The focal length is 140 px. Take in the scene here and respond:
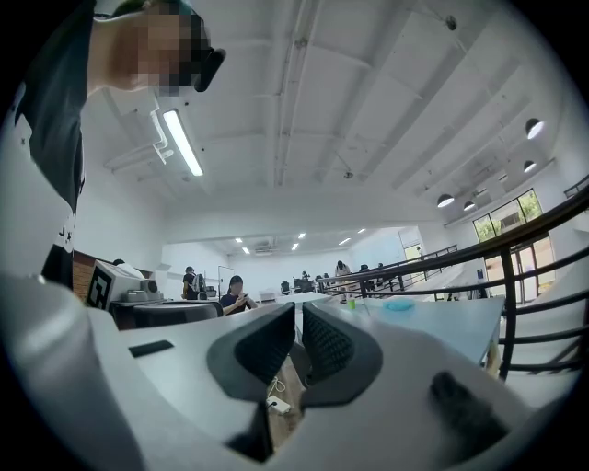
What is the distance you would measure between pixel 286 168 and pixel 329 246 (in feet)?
12.17

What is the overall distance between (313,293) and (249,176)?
313.1cm

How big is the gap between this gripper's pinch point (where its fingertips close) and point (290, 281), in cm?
604.4

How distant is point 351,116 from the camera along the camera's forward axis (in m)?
2.09

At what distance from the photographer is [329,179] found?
3.96m

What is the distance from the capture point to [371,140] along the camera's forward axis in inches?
110.62

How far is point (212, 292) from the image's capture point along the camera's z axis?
15.512 ft

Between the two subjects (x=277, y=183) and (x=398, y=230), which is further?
(x=398, y=230)

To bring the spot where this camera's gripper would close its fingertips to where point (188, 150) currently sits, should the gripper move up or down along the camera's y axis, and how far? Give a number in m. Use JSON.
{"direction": "up", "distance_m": 1.341}

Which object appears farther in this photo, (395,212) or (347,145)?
(395,212)

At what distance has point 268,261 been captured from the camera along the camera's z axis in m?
5.99

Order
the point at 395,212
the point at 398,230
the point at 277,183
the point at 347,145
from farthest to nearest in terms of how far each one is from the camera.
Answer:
the point at 398,230
the point at 395,212
the point at 277,183
the point at 347,145

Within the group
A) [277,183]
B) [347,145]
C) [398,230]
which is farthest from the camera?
[398,230]

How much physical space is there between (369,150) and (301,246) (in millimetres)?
4200

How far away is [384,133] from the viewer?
261.6 centimetres

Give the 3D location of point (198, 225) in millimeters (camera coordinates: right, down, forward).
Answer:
(-2433, -278, 3027)

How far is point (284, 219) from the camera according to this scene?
3444 millimetres

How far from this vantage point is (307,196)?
378.1cm

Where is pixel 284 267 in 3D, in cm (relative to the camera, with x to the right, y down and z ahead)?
(-51.9, 131.9, 598.2)

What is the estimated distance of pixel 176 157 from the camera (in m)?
2.13

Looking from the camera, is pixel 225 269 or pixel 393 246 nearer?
pixel 225 269

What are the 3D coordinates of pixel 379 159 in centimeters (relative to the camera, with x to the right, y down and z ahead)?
(233.4, -218.7, 329.6)

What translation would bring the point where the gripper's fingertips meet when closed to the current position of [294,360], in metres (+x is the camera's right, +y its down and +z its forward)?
(-0.004, 0.670, 0.554)

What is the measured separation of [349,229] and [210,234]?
3677mm

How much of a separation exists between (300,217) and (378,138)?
9.438 feet

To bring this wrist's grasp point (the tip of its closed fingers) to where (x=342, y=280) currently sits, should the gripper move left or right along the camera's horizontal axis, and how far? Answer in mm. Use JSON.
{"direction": "right", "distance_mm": 731}

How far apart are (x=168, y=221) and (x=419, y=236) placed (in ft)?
27.86
